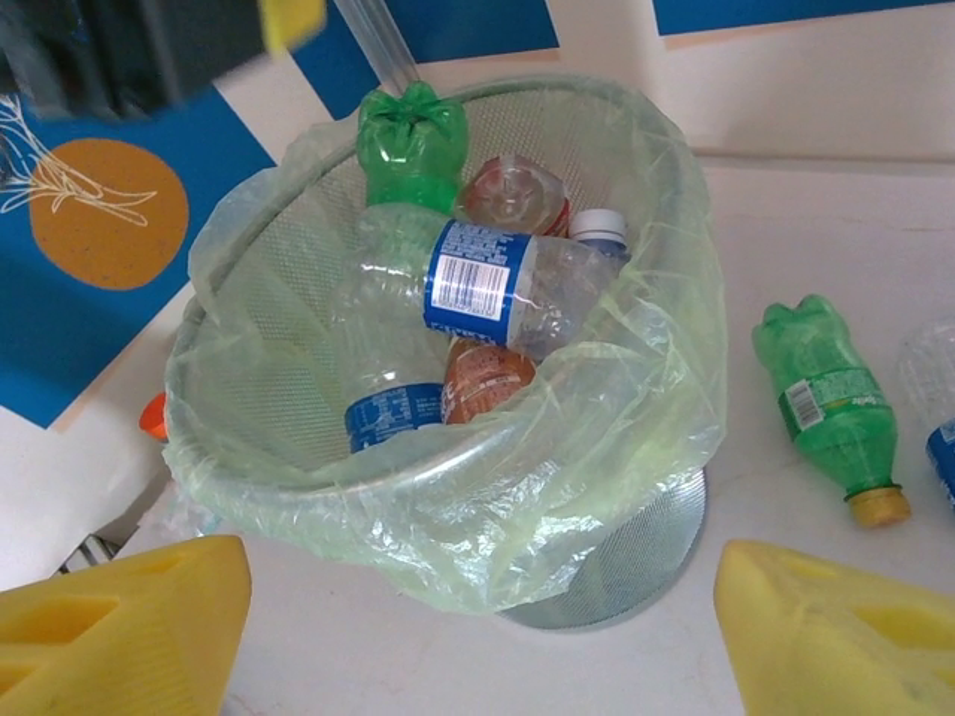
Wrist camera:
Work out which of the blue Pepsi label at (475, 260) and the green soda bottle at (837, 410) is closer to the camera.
blue Pepsi label
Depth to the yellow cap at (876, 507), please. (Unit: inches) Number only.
13.9
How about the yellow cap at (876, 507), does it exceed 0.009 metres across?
yes
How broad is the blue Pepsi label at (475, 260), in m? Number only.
0.042
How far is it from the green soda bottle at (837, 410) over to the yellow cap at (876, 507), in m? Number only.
0.061
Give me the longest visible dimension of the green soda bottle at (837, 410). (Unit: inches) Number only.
6.2
